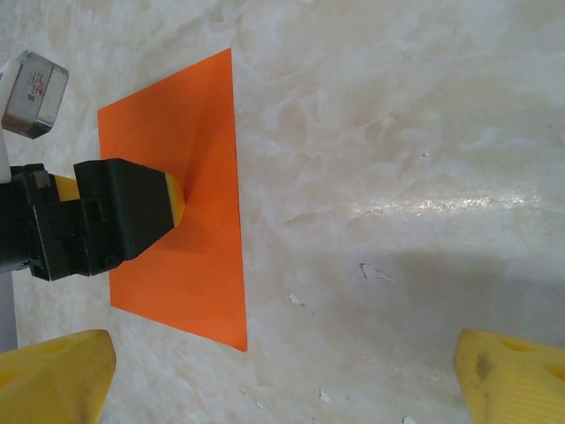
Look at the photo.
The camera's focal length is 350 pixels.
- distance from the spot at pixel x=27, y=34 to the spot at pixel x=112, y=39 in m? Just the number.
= 0.246
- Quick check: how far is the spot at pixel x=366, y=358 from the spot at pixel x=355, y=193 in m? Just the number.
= 0.083
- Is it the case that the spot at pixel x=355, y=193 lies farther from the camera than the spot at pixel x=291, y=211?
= no
